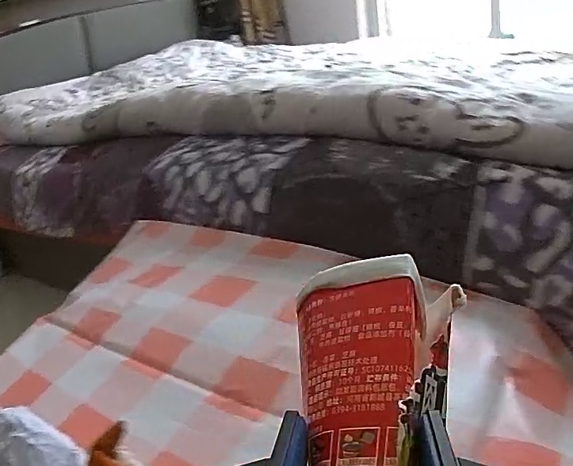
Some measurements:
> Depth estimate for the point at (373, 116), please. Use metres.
0.629 metres.
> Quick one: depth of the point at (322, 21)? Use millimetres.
2639 millimetres.
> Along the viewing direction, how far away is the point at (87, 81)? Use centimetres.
169.3 centimetres.
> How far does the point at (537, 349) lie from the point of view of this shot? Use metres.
0.390 metres.
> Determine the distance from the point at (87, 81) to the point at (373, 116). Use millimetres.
1445 millimetres.
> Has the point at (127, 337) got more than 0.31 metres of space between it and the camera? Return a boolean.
True
